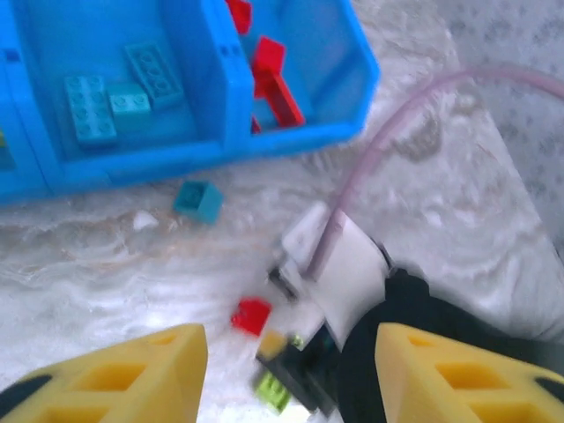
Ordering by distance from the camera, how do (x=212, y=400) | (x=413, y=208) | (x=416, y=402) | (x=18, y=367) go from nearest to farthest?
(x=416, y=402) → (x=18, y=367) → (x=212, y=400) → (x=413, y=208)

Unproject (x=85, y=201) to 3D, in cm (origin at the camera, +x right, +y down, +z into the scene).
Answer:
(-18.1, -1.0, 30.8)

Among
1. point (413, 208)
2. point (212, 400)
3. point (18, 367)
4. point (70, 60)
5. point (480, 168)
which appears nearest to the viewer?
point (18, 367)

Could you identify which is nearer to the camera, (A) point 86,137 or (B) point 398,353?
(B) point 398,353

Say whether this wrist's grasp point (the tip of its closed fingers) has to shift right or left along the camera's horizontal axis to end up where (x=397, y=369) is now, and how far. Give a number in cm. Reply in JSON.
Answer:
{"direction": "right", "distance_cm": 2.3}

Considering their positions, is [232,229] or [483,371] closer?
[483,371]

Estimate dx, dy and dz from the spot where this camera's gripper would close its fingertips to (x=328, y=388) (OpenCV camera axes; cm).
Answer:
(2.3, 6.6, 10.5)

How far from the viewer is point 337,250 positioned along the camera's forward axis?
193mm

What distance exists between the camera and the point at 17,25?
0.228 metres

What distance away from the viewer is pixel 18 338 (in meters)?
0.263

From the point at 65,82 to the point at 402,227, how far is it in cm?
39.8

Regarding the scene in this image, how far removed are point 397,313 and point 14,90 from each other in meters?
0.248

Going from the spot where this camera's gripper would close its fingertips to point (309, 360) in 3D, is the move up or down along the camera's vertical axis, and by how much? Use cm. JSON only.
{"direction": "down", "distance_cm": 5.6}

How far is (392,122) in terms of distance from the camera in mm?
491

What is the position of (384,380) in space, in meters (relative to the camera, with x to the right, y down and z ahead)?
(0.025, 0.042, 0.086)

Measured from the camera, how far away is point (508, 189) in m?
0.552

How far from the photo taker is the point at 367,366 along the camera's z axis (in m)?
0.120

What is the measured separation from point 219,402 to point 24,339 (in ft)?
0.542

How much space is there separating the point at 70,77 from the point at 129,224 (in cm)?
14.4

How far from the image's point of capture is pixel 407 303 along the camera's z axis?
0.412 ft

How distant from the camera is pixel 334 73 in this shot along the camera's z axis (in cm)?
38.1

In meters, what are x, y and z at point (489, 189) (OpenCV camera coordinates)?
(0.316, -0.034, 0.533)

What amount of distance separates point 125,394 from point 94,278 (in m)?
0.275

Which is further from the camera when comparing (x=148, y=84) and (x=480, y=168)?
(x=480, y=168)

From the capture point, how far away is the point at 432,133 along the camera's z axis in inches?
20.35

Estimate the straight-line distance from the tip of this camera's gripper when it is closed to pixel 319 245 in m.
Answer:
0.103

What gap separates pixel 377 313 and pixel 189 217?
24.8 cm
